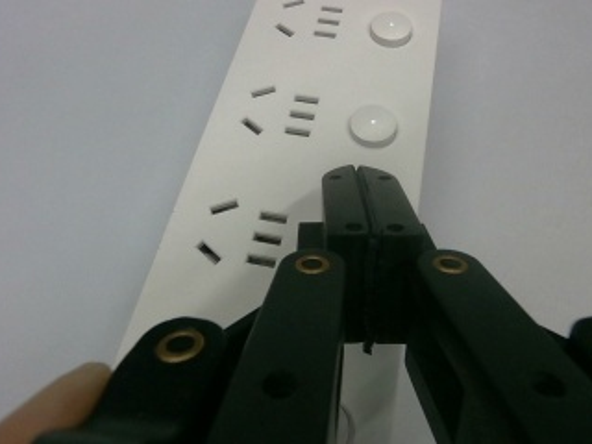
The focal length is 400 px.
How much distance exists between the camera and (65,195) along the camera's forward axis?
0.16 metres

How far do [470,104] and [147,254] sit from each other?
13.8cm

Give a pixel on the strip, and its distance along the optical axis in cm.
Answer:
[241, 167], 11.8 cm

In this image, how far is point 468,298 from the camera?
0.210 feet

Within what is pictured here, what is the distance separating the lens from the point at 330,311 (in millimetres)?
63

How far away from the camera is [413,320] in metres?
0.08

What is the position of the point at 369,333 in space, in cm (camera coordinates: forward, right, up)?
(8.2, 1.5, -2.3)

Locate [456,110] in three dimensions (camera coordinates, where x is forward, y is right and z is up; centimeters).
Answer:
(15.9, 6.6, 4.6)

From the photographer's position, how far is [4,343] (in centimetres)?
13.4

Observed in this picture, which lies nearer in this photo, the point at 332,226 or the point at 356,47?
the point at 332,226

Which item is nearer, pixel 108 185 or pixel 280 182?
pixel 280 182

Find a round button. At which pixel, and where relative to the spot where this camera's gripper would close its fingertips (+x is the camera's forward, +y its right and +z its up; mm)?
(374, 126), offset (7, 5, 35)

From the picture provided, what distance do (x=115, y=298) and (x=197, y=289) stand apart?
0.161ft

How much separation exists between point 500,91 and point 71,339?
18.5 centimetres

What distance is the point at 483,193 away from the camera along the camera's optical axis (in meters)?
0.14

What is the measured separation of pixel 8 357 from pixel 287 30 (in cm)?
14.1

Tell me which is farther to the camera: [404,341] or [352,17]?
[352,17]

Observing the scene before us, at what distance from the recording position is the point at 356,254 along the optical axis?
7.8 cm

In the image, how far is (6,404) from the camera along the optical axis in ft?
0.41
